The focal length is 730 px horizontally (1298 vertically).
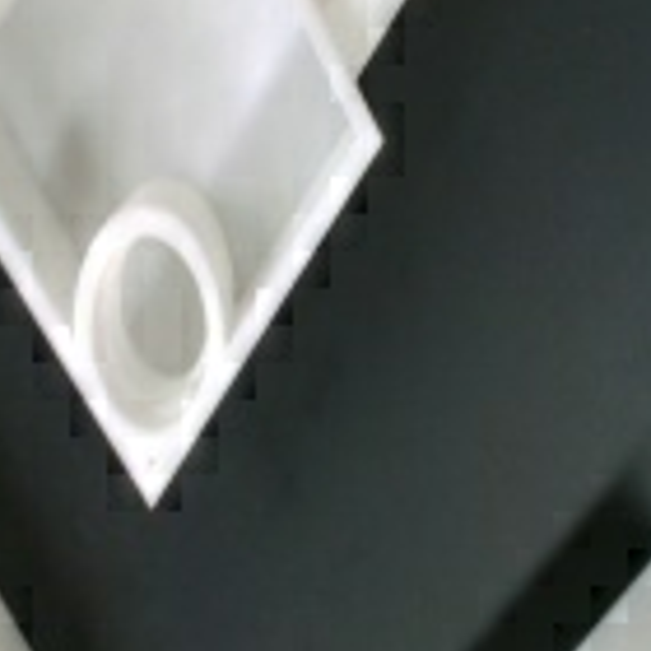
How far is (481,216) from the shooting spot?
0.19 metres

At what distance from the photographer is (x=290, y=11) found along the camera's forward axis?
0.595ft

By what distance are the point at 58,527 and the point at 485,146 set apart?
128 millimetres

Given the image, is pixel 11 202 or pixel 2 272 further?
pixel 2 272

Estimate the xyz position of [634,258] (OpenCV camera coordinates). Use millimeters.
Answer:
(81, -10, 193)

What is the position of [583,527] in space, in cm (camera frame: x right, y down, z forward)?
(7.2, 3.2, 20.3)

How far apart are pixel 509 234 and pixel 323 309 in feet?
0.16

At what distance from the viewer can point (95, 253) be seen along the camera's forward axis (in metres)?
0.16

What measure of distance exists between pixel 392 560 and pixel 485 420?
1.34 inches

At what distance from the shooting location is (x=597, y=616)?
0.21m

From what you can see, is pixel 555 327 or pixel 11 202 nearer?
pixel 11 202

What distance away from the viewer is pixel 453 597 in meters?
0.21

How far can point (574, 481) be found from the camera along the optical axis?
0.20 meters

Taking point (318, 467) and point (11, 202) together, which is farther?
point (318, 467)

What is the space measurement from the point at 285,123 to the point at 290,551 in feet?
0.22

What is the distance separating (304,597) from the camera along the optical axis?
0.674 feet

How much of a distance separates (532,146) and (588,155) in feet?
0.05

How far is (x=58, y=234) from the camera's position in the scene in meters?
0.18

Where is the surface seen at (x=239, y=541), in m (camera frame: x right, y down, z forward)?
(-0.024, 0.034, 0.203)

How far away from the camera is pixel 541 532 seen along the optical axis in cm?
20.4

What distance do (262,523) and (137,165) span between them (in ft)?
0.21
